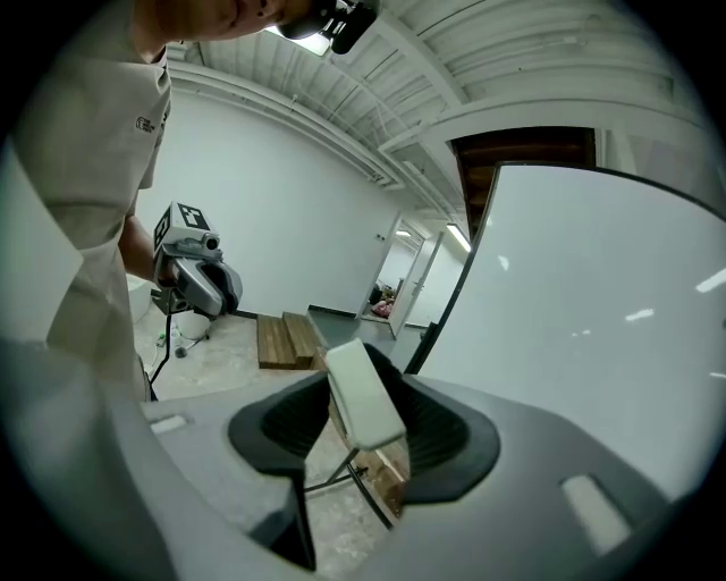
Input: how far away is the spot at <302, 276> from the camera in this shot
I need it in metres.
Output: 2.309 m
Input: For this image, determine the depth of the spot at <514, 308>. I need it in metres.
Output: 0.327 m
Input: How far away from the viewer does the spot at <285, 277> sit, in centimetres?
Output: 218.9 cm
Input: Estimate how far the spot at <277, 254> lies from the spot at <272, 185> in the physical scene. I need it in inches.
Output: 34.6 in
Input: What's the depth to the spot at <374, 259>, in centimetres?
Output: 287.9 cm
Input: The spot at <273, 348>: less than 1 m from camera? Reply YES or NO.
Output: NO
